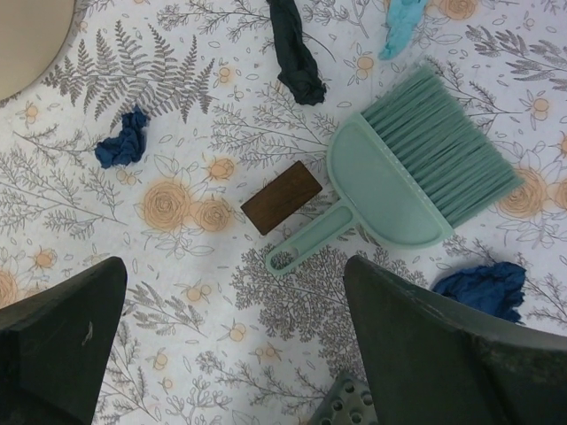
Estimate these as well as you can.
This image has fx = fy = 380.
Scanning the photo from its right edge to its left, does the centre come before or after the dustpan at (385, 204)?
A. before
B. after
=> B. after
Trimming one side off the image so that the dustpan is cut out, which side goes, the right or left?
A. left
B. right
=> B. right
